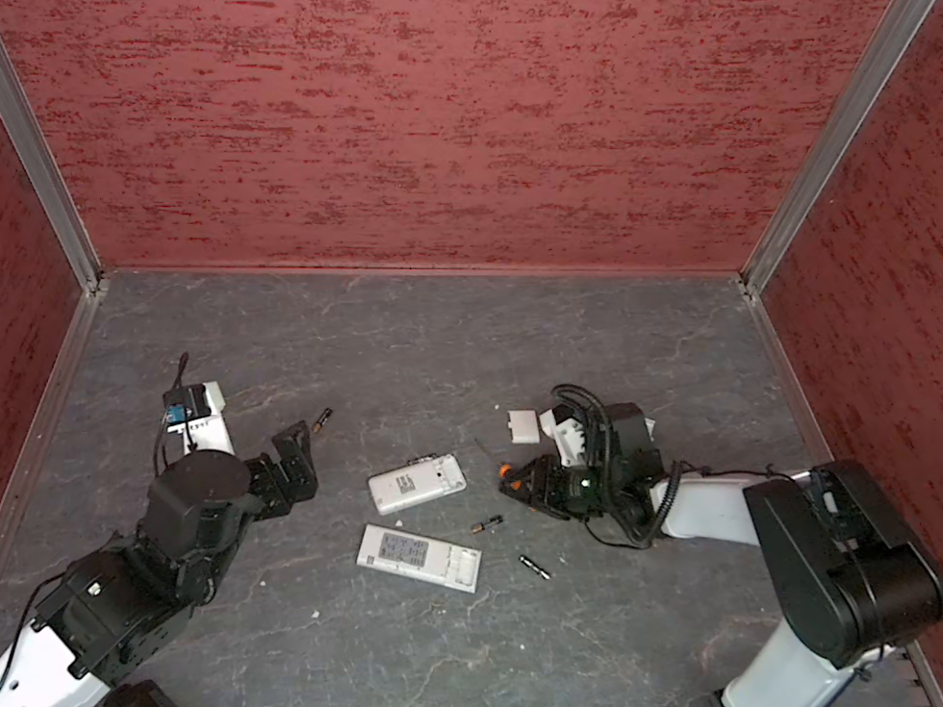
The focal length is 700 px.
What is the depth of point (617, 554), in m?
0.92
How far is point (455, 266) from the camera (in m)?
1.27
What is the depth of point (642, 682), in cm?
81.6
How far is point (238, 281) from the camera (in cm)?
122.9
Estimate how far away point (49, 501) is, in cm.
95.8
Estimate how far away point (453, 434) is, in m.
1.03
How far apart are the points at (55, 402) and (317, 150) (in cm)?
57.6
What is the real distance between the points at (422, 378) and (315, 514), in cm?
27.6
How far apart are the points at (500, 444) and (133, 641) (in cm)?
63.6
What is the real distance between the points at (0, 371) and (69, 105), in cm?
40.1
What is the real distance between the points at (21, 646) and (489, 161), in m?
0.88
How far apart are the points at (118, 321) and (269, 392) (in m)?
0.31
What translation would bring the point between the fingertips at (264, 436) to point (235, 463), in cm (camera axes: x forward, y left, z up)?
-18.8, -1.2, 0.5
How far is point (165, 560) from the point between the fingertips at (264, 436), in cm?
22.7
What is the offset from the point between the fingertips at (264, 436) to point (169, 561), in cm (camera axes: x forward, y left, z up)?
-21.9, 2.9, -6.2
